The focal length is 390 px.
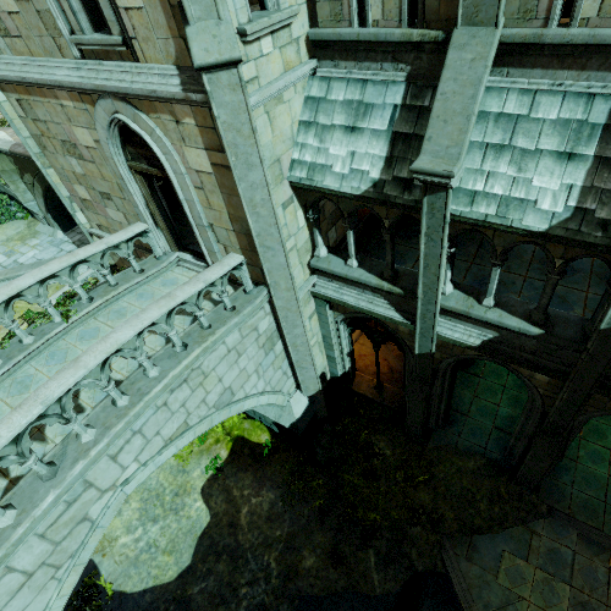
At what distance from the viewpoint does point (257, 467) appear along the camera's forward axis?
12799 mm

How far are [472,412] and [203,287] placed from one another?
9.87 meters

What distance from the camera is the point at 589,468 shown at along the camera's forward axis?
1105 cm

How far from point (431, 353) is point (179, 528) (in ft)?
29.9

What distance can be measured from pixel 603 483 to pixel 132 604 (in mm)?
13222

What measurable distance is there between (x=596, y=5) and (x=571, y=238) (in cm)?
315

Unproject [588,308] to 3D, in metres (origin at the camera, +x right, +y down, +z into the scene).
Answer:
(6.51, 0.06, 8.54)

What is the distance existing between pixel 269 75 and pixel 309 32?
1.27m

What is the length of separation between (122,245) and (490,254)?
8208 millimetres

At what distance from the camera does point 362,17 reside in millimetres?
6660

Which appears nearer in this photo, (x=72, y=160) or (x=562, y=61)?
(x=562, y=61)

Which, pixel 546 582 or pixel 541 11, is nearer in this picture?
pixel 541 11

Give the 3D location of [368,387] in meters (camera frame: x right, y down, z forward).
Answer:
(2.17, 2.76, 13.30)

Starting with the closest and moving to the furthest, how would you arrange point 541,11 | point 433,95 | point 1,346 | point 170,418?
1. point 541,11
2. point 433,95
3. point 170,418
4. point 1,346

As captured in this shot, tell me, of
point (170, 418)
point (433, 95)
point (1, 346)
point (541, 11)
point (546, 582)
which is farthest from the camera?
point (546, 582)

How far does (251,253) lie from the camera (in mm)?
8604

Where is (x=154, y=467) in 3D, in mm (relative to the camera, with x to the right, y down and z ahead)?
(-2882, 3099, 7990)

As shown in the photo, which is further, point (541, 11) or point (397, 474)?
point (397, 474)

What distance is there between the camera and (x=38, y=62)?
8308mm

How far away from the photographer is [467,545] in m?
10.6

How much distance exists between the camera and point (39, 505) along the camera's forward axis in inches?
241

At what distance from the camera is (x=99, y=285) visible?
32.1 ft

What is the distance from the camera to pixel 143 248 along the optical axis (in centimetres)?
1142
